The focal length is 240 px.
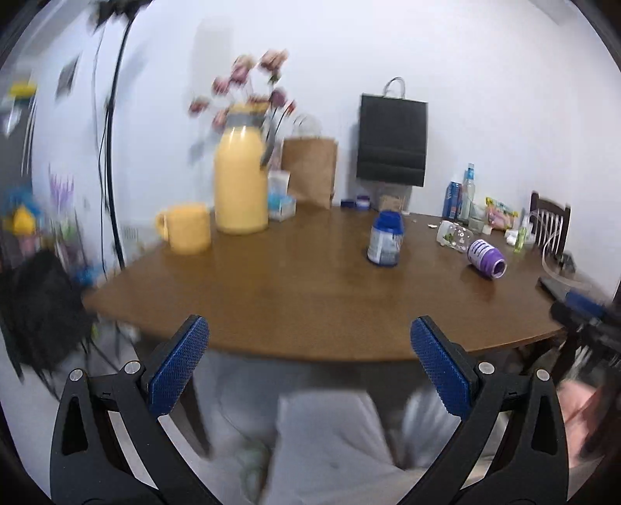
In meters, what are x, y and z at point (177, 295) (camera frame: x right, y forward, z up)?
(-0.186, 0.298, -0.066)

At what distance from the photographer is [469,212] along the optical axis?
821 millimetres

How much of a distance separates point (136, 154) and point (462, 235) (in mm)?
1400

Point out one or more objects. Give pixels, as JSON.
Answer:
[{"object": "clear floral cup", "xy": [454, 234]}]

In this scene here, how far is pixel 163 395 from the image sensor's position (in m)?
0.06

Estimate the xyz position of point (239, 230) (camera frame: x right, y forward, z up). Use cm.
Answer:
(-16.5, 55.3, 4.3)

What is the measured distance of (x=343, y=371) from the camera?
1.156ft

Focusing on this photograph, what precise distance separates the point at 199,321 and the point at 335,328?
19.8 cm

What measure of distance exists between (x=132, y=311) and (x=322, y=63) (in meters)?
1.00

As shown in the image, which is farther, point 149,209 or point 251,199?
point 149,209

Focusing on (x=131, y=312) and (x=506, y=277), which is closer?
(x=131, y=312)

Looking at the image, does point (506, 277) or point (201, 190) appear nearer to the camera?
point (506, 277)

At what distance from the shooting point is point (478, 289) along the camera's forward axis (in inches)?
14.07

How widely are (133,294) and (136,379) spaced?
30.4cm

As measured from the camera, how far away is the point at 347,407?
28.3cm

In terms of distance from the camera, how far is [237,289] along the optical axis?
0.33 metres

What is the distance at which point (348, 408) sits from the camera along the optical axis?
0.28 metres

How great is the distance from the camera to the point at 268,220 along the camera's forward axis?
0.61 metres
